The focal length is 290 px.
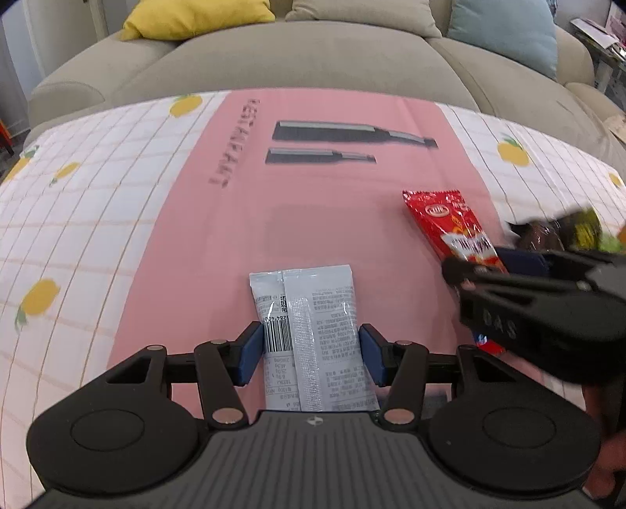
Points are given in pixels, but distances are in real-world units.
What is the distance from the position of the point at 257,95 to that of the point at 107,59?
51.2 centimetres

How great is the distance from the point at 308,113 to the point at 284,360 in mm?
272

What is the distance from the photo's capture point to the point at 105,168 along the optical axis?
0.251m

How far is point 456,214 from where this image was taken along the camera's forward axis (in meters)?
0.195

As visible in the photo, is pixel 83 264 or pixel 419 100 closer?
pixel 83 264

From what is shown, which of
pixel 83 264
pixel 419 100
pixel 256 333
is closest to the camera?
pixel 256 333

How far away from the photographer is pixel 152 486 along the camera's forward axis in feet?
0.113

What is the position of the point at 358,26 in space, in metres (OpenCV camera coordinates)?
(0.111, -0.587, 0.547)

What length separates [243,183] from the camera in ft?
0.759

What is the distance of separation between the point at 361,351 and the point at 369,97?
1.090 feet

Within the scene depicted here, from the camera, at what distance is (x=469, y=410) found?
0.056 metres

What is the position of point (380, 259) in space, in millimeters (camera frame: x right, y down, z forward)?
(44, -1, 193)

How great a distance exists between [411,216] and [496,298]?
121 millimetres

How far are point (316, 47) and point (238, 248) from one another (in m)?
0.468

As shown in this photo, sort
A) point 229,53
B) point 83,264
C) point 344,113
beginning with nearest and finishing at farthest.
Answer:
1. point 83,264
2. point 344,113
3. point 229,53

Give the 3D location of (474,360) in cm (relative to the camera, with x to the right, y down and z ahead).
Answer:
(5.2, 3.2, 8.0)

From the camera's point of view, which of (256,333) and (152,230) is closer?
(256,333)

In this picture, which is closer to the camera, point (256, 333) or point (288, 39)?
point (256, 333)

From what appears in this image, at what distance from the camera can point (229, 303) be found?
172mm

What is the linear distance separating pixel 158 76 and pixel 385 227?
0.518m

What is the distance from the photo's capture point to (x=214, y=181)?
233 millimetres

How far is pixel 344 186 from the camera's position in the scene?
0.231 m

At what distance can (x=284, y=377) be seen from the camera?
13.2cm
